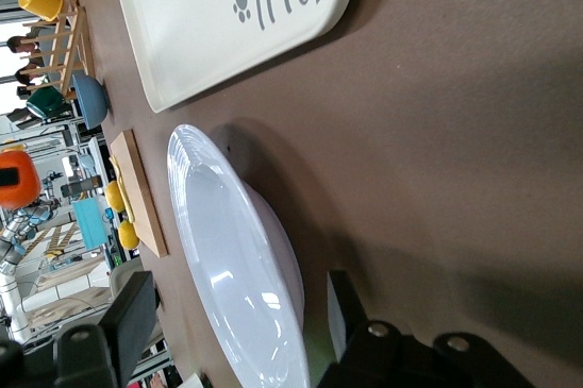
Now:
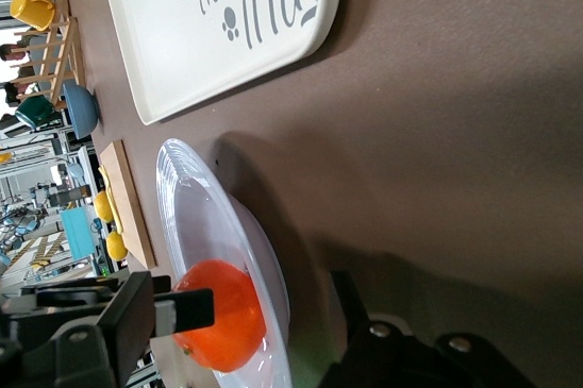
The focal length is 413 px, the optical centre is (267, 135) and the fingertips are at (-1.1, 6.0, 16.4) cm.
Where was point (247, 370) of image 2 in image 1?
[261, 357]
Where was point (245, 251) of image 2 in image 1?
[259, 238]
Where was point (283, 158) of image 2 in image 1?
[297, 143]
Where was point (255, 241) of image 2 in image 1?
[270, 228]
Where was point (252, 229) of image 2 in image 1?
[266, 216]
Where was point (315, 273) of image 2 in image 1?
[331, 262]
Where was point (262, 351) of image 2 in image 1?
[276, 338]
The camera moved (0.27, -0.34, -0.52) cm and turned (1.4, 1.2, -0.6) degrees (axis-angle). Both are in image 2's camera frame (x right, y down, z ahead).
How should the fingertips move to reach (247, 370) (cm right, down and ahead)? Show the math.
Same point in image 1: (261, 357)
Lens distortion: small
Corrected for the turn = (261, 357) rotated by (-1.4, -1.2, 0.6) degrees = (250, 370)
Disparity in x = 250 − 247 = 3 px, too small to triangulate
Depth ≈ 30.0 cm
Right of the camera = (x − centre x) × depth / focal length = (247 − 267) × 30.0 / 413 = -1.5 cm
Down from the camera = (y − centre y) × depth / focal length = (370 − 135) × 30.0 / 413 = 17.1 cm
From the fingertips = (right, down, depth) − fingertips = (-1.5, 17.1, 30.0) − (-1.1, 6.0, 16.4) = (-0.4, 11.1, 13.6) cm
If I closed now, would that point be between the fingertips? no
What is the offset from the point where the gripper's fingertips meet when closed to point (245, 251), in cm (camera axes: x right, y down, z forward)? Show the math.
Same point in image 1: (259, 238)
Lens distortion: small
Corrected for the turn = (259, 238) rotated by (-1.4, -1.2, 0.6) degrees = (249, 249)
Disparity in x = 249 − 245 = 4 px, too small to triangulate
Depth ≈ 21.2 cm
Right of the camera = (x − centre x) × depth / focal length = (245 − 267) × 21.2 / 413 = -1.1 cm
Down from the camera = (y − centre y) × depth / focal length = (251 − 135) × 21.2 / 413 = 6.0 cm
From the fingertips = (right, down, depth) − fingertips = (-1.1, 6.0, 21.2) − (-1.1, 6.0, 16.4) = (0.0, 0.0, 4.8) cm
If I closed now, would that point be between the fingertips? no
